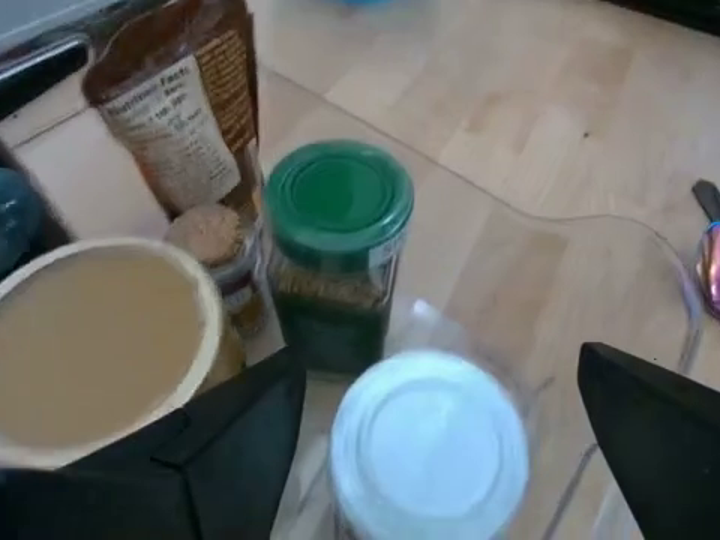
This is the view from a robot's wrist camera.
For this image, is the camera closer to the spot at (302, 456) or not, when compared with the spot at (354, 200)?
no

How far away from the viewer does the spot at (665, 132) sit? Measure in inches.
13.0

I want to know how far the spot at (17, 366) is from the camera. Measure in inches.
4.2

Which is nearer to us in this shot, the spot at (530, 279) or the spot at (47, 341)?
spot at (47, 341)

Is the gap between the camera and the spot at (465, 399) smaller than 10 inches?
yes

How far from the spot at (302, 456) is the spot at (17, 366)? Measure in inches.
4.9

